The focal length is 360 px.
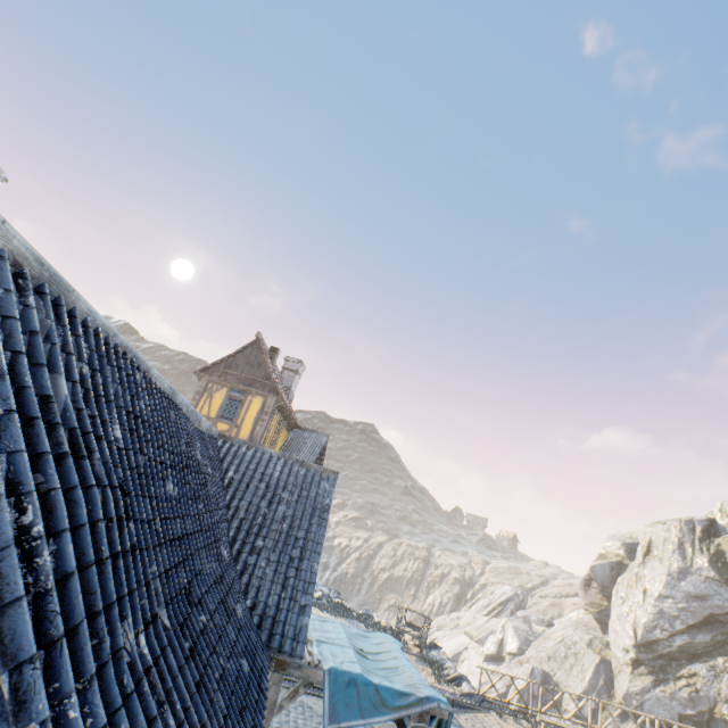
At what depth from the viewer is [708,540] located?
27797 mm

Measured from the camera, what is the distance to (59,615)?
1.51m

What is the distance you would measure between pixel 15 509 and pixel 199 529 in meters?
3.48

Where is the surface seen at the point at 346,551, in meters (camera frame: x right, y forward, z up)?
(-3.19, 65.94, -33.90)

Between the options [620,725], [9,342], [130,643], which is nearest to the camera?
[9,342]

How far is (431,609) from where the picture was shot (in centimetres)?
5428

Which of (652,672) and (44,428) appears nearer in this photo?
(44,428)

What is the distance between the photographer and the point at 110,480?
2.42 m

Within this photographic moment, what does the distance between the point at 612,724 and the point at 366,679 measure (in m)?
34.6

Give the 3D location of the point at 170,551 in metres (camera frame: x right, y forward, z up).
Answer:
(-1.74, 3.27, -1.68)

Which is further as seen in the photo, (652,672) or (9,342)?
(652,672)

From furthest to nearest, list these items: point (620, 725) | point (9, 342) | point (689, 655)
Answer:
point (620, 725) → point (689, 655) → point (9, 342)

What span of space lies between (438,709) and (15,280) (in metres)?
8.80

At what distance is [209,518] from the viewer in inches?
213

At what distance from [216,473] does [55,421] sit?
5.58 metres

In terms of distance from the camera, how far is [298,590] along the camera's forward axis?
6457 millimetres

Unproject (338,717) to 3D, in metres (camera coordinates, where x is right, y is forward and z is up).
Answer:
(-0.44, 6.25, -6.06)

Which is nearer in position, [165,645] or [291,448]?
[165,645]

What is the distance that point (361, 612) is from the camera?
23422 millimetres

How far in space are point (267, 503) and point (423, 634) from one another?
18182 mm

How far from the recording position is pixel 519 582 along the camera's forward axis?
210 ft

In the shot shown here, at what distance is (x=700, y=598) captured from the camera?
25562 mm

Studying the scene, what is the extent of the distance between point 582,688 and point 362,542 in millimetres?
45878
